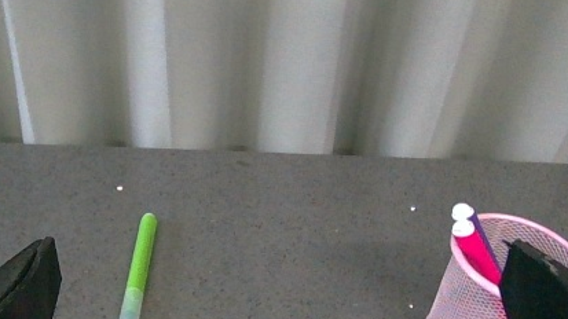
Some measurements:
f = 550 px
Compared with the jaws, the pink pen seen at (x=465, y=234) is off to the right.
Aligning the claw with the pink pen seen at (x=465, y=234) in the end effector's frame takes 15.8 cm to the right and 17.2 cm down.
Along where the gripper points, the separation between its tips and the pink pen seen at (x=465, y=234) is 22.0 cm.
